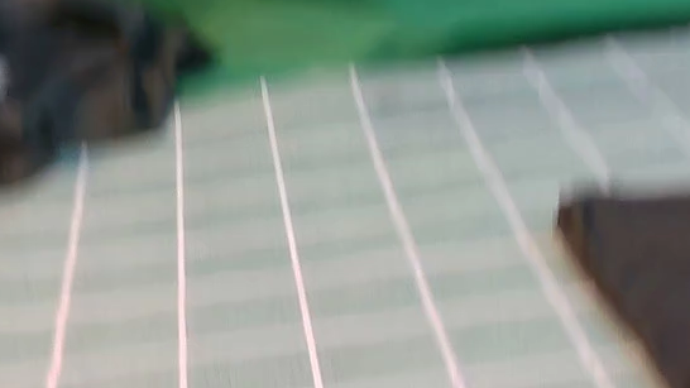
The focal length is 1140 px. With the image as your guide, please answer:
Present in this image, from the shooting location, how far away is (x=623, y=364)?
40.0 cm

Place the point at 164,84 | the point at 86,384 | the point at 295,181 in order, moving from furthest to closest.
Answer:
1. the point at 164,84
2. the point at 295,181
3. the point at 86,384

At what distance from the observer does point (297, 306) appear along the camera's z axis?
0.444m

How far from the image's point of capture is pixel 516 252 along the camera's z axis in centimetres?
46.5

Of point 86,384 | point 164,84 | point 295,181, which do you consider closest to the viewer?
point 86,384

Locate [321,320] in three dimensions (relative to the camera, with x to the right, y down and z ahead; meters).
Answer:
(-0.009, 0.048, 0.435)

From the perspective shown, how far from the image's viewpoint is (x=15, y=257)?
49.1cm

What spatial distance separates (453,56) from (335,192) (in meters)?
0.151

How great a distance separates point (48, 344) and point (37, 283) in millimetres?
45

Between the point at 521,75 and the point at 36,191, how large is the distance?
25.8cm

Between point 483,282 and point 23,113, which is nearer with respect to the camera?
point 483,282

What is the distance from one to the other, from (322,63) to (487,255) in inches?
7.97

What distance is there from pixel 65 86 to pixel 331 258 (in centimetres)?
19.6

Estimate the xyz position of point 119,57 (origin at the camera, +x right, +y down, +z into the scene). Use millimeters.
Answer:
(-119, -72, 603)

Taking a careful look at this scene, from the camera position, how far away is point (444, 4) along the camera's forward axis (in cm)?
63.4

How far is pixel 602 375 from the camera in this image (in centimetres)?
39.5

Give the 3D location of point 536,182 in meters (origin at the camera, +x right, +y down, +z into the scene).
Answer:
(0.086, -0.005, 0.511)

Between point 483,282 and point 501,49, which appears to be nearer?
point 483,282

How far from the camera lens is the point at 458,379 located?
40.0 centimetres

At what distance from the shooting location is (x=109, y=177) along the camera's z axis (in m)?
0.549

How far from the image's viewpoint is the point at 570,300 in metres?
0.434

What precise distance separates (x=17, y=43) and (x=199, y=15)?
0.392 feet

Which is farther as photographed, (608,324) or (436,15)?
(436,15)
